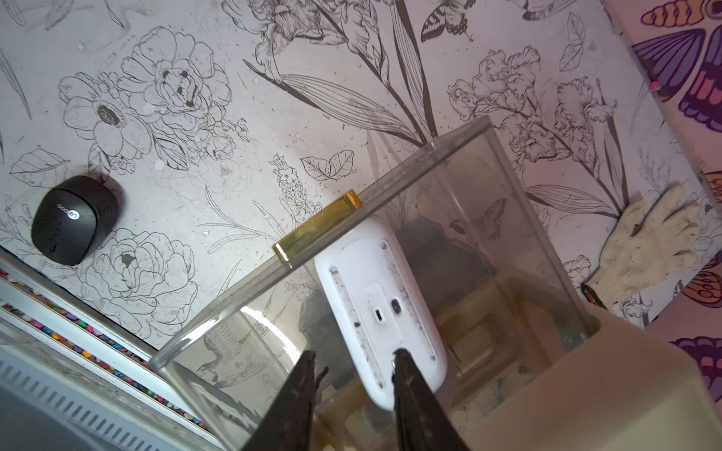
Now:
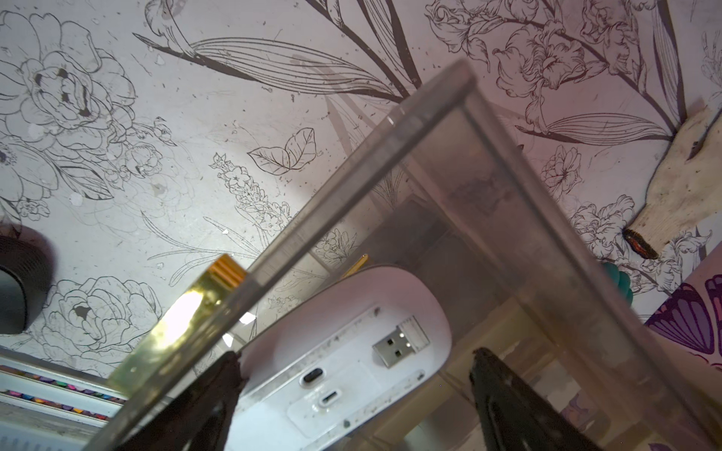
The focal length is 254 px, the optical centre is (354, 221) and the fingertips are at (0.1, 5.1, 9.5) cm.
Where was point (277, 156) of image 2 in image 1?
[322, 166]
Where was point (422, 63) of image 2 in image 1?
[440, 123]
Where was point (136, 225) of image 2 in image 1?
[198, 196]
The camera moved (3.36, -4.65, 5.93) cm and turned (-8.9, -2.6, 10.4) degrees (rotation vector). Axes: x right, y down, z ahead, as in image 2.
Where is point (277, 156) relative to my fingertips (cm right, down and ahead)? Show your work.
Match in image 1: (322, 166)
Lens distortion: small
Corrected for the turn = (322, 166) rotated by (8.9, 2.6, -10.4) degrees = (319, 130)
Shift in x = 319 − 277 = 42 px
Pixels from centre = 319 − 354 = -35 px
Depth = (focal length × move right − pixels from centre × move ahead) / shift = (254 × 3.36 − (-35) × 5.93) / 42 = (853.44 − (-207.55)) / 42 = 1060.99 / 42 = 25.3 cm
Right of the camera ≈ -7.7 cm
Down from the camera ≈ -6.0 cm
From the fingertips = (right, down, depth) − fingertips = (-7.7, -6.0, 25.3) − (0.1, 5.1, 9.5) = (-7.8, -11.1, 15.8) cm
Between the fingers? no
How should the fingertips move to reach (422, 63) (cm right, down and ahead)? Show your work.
Match in image 1: (440, 123)
Lens distortion: small, but non-square pixels can throw off triangulation
Depth ≈ 24.2 cm
Right of the camera ≈ 6.5 cm
Down from the camera ≈ -14.1 cm
From the fingertips = (right, down, depth) − fingertips = (6.5, -14.1, 24.2) − (0.1, 5.1, 9.5) = (6.4, -19.2, 14.7) cm
Between the fingers? no
